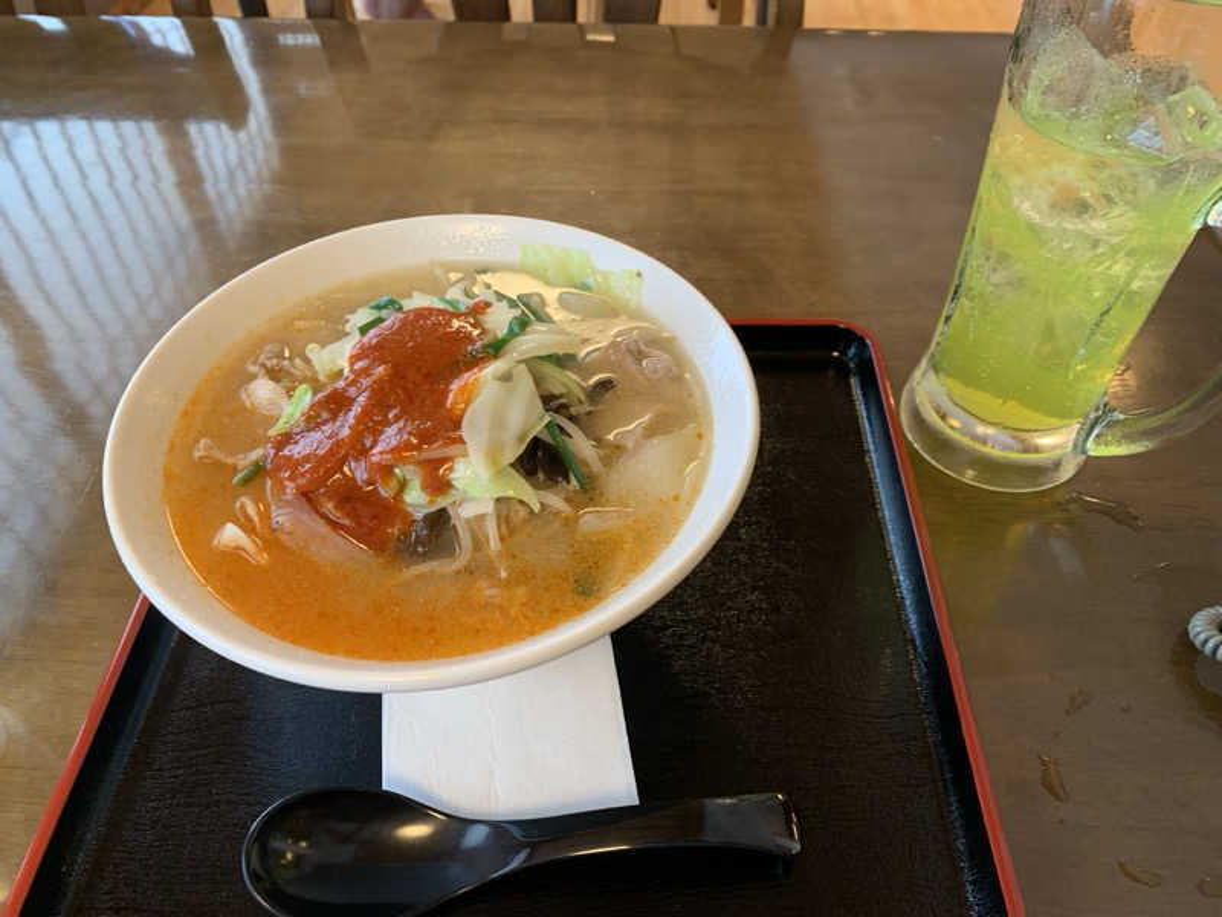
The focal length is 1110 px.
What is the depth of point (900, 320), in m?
0.536
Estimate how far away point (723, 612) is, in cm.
40.6
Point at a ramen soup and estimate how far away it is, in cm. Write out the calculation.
Position in the image: (439, 457)
Opposite edges: (173, 521), (700, 393)
Apparent size = sqrt((700 - 173)^2 + (521 - 393)^2) = 542 px
Actual size: about 19.2 cm
Distance = focal length * actual size / apparent size = 1110 * 19.2 / 542 = 39.3 cm
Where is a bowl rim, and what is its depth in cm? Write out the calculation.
Position in the image: (460, 664)
Opposite edges: (130, 567), (758, 439)
Apparent size = sqrt((758 - 130)^2 + (567 - 439)^2) = 641 px
Actual size: about 18.7 cm
Distance = focal length * actual size / apparent size = 1110 * 18.7 / 641 = 32.4 cm
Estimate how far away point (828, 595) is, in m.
0.410
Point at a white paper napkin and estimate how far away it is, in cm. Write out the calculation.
Position in the image: (514, 742)
Opposite edges: (382, 757), (623, 729)
Apparent size = sqrt((623 - 382)^2 + (757 - 729)^2) = 243 px
Actual size: about 7.8 cm
Distance = focal length * actual size / apparent size = 1110 * 7.8 / 243 = 35.6 cm
